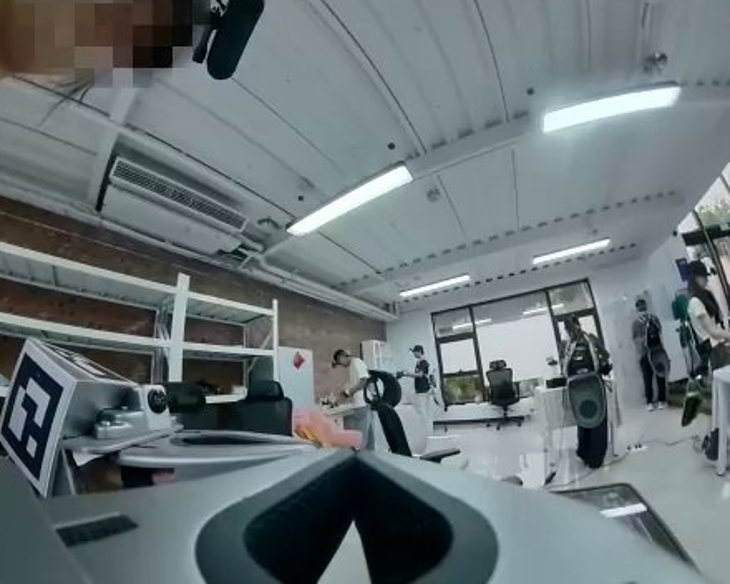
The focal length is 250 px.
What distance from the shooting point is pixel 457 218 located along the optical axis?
254.6 centimetres

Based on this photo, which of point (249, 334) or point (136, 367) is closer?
point (136, 367)

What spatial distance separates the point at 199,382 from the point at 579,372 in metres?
3.003

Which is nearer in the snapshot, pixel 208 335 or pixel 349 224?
pixel 208 335

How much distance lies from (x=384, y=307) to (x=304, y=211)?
2.502 metres

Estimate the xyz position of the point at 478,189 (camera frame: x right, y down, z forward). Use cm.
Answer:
(104.0, -95.5, 215.3)

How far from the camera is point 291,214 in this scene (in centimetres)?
227.4

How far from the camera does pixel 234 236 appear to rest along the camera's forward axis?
2067mm

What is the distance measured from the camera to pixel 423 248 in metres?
3.101

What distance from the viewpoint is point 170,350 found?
131.5 cm

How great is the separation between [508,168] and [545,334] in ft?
9.586

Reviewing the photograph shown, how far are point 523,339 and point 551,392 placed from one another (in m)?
2.067

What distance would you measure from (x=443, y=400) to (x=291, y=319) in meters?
2.834

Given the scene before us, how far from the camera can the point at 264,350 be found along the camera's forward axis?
2.001 meters

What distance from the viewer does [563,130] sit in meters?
1.457

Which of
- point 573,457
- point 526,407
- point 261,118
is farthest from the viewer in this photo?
point 526,407

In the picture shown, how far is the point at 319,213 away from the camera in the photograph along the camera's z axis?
5.888 feet

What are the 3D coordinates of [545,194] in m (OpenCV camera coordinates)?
(1.808, -1.017, 2.181)

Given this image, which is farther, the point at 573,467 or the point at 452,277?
the point at 452,277

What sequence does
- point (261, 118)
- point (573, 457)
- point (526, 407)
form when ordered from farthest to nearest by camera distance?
point (526, 407) → point (573, 457) → point (261, 118)

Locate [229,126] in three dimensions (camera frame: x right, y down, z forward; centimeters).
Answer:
(-84.1, -106.7, 134.6)

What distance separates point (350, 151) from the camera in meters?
1.704

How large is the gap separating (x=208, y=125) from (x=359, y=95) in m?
0.943
